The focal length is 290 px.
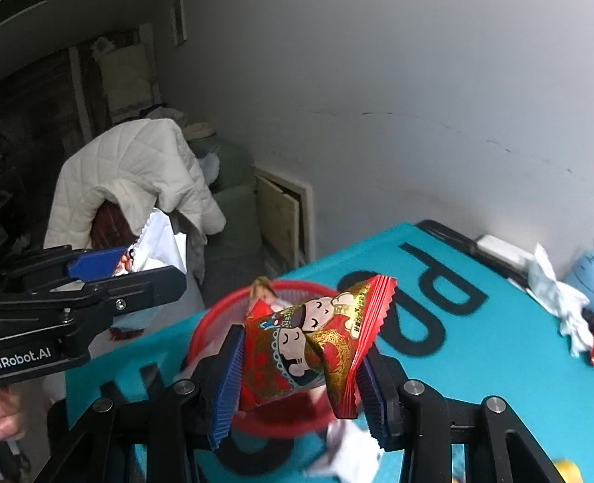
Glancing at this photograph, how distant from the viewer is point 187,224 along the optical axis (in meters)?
0.696

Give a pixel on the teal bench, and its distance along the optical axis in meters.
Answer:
(512, 358), 0.251 meters

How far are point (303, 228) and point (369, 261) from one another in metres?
0.618

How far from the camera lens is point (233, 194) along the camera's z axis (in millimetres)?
1070

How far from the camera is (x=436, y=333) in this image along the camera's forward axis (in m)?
0.305

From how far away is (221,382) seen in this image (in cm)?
7.8

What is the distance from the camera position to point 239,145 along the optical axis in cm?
126.2

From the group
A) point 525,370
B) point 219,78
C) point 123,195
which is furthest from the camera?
point 219,78

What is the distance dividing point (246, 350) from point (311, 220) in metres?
0.891

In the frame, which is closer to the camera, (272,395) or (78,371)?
(272,395)

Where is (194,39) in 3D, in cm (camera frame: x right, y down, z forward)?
(-61.2, -122.4, 131.4)

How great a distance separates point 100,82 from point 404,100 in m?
2.944

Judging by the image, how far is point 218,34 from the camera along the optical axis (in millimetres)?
1052

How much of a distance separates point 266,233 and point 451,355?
3.421 feet

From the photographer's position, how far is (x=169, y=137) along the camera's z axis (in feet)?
1.964

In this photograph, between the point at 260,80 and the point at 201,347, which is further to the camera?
the point at 260,80

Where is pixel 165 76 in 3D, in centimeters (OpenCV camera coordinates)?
(-126.5, -160.4, 219.8)

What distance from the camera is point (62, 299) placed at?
0.081 m
